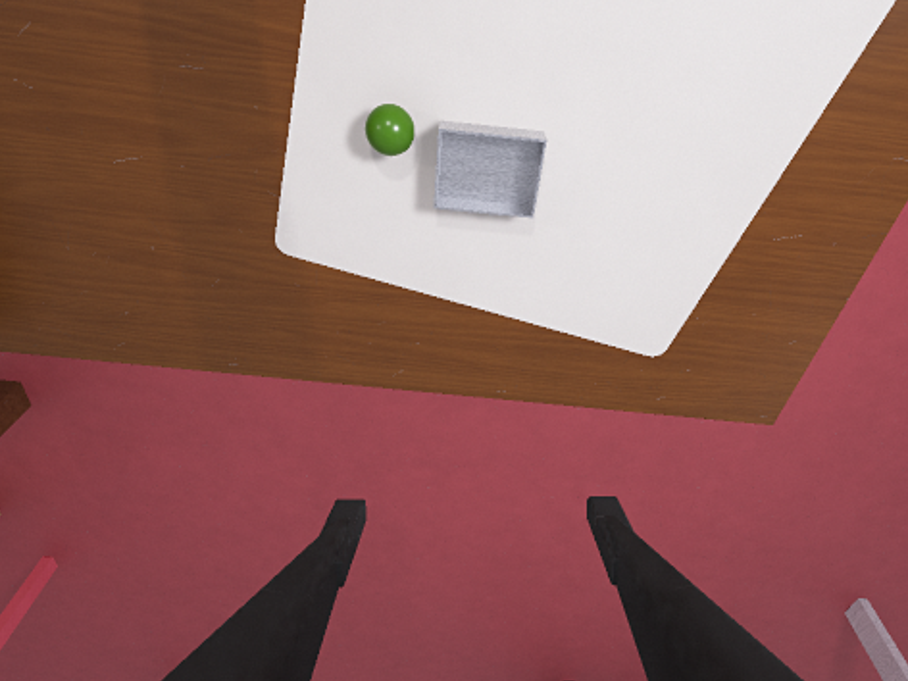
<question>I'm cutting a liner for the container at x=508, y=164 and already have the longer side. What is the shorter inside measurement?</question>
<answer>Roughly 0.06 meters</answer>
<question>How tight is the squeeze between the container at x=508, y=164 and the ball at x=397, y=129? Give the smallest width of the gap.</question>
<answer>Roughly 0.02 meters</answer>
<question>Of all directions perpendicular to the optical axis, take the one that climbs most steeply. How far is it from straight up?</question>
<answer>Roughly 55°</answer>
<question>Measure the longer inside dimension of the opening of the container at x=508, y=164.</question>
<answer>Roughly 0.08 meters</answer>
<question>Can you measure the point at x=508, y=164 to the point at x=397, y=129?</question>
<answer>Roughly 0.10 meters</answer>
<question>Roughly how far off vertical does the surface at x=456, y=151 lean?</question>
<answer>Roughly 90°</answer>
